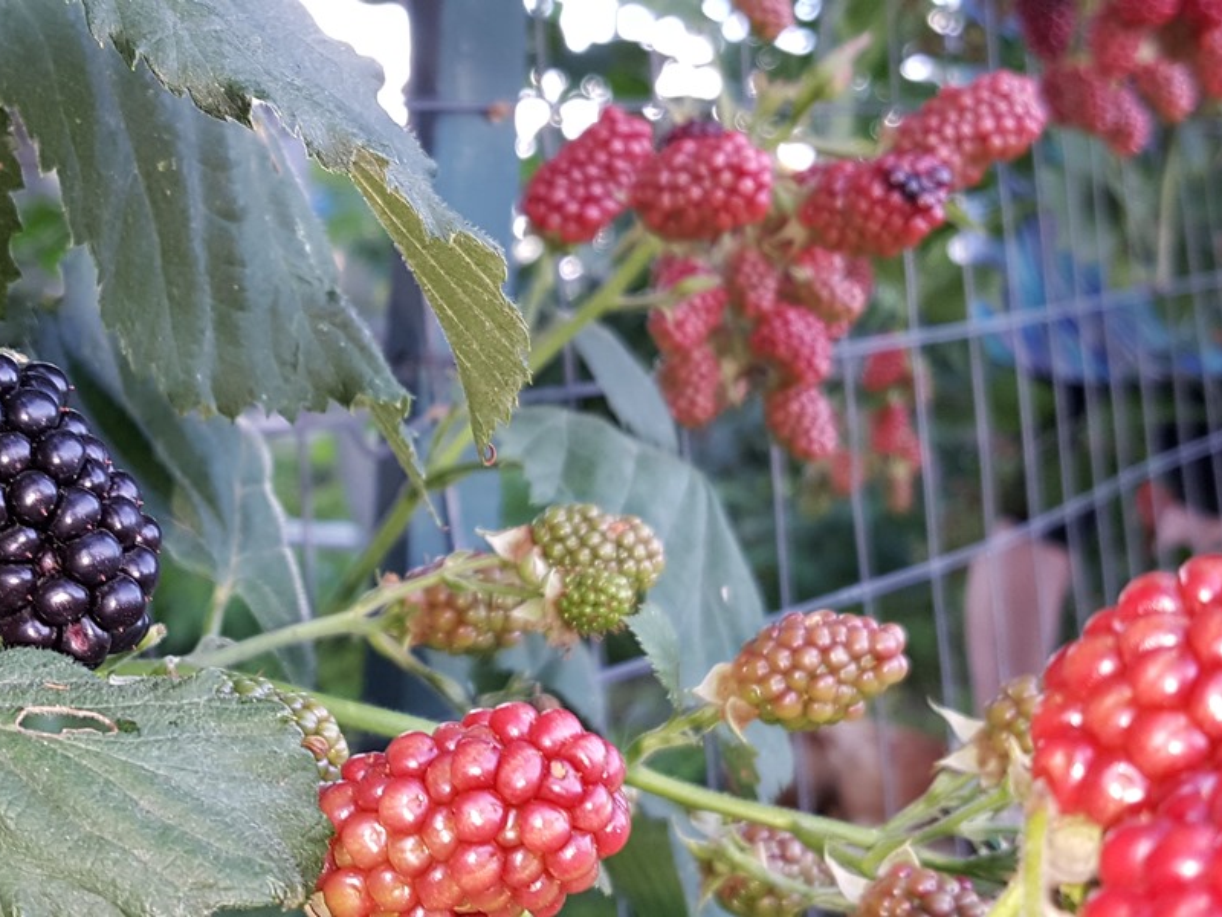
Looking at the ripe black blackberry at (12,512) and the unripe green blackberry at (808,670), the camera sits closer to the ripe black blackberry.
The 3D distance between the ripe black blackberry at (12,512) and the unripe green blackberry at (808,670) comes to 0.079 meters.
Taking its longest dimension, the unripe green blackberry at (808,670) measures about 0.021 meters.
